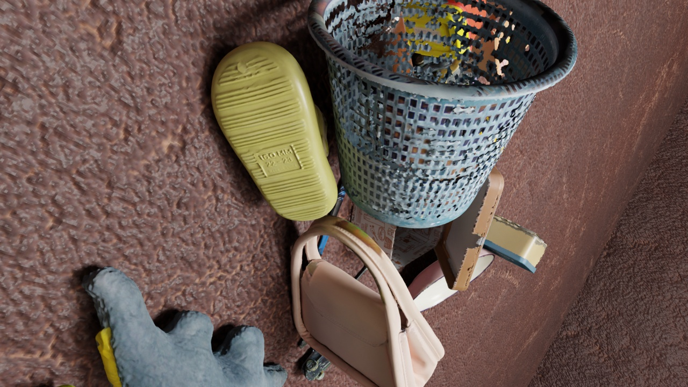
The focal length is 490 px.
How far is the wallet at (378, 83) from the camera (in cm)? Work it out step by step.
Opposite edges: (351, 0), (387, 124)
Real size across the line of sight ≈ 15.1 cm
Size in the image = √((387 - 351)² + (124 - 0)²) = 129 px
Depth = focal length · real size / size in the image = 490 · 15.1 / 129 = 57.4 cm
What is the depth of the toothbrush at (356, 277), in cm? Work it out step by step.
Opposite edges: (365, 266), (298, 347)
Real size across the line of sight ≈ 15.7 cm
Size in the image = √((365 - 298)² + (347 - 266)²) = 105 px
Depth = focal length · real size / size in the image = 490 · 15.7 / 105 = 73.3 cm
